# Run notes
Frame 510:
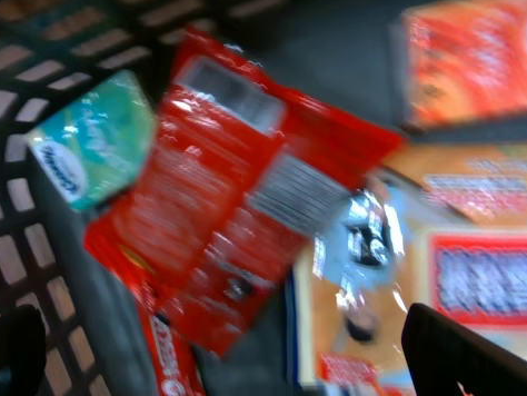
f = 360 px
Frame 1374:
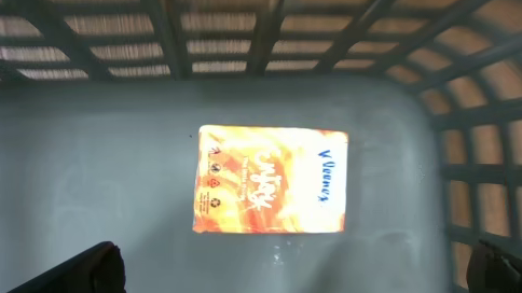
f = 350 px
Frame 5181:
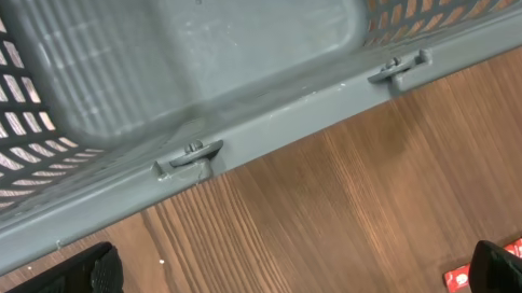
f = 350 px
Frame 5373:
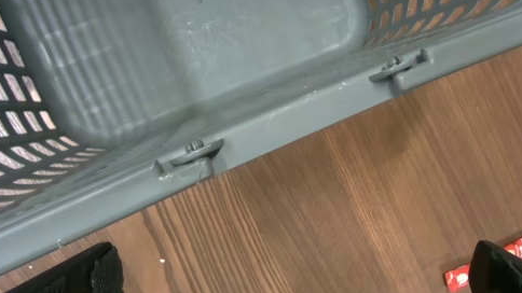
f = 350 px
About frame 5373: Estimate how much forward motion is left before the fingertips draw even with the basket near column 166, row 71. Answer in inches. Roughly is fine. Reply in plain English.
Measured along the approach axis, the fingertips are short of the basket near column 166, row 71 by 12 in.

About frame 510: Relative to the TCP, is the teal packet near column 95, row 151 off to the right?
No

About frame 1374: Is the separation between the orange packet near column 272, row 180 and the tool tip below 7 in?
Yes

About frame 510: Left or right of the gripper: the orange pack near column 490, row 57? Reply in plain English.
Relative to the end effector, the orange pack near column 490, row 57 falls on the right.

